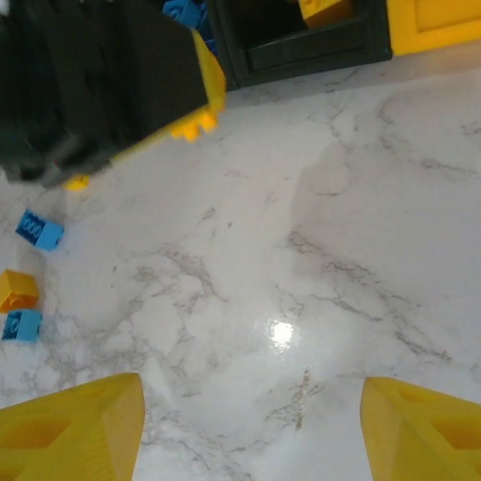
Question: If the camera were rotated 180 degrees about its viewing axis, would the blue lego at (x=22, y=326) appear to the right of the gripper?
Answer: Yes

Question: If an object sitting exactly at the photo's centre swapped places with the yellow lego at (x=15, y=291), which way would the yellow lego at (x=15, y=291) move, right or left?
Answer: Right

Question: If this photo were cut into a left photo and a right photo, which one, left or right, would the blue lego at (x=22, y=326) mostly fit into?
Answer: Left

